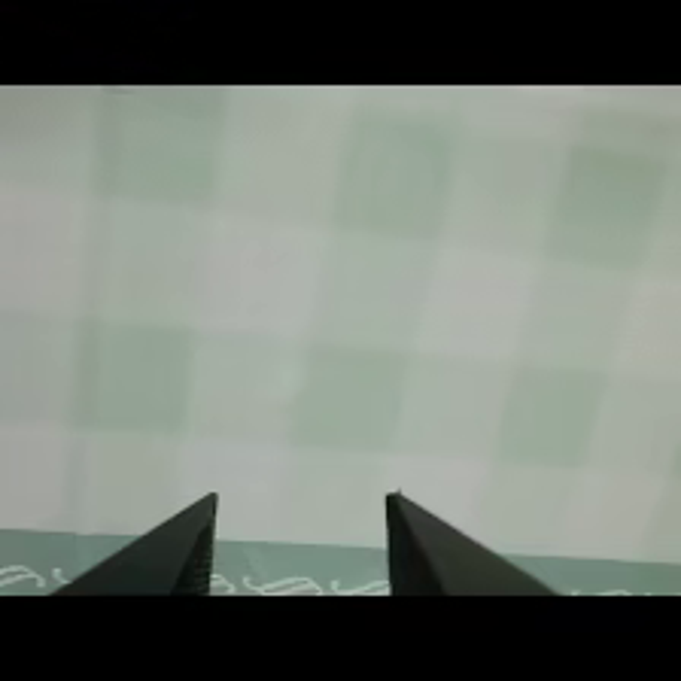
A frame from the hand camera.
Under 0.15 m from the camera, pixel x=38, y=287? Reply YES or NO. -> NO.
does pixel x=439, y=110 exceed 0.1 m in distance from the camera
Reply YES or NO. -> YES.
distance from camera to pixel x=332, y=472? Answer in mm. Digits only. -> 285
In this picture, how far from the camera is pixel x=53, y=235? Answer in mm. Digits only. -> 241
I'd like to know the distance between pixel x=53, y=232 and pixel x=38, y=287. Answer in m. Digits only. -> 0.020
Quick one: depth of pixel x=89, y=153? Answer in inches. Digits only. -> 9.3
